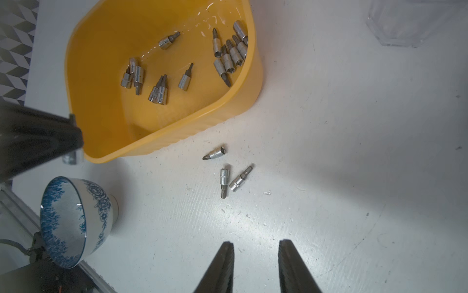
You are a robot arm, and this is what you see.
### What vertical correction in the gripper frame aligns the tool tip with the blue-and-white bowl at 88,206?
down 0.059 meters

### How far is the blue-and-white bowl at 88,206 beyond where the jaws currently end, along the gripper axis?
0.087 meters

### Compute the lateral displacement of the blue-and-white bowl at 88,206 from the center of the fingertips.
left 0.192 meters

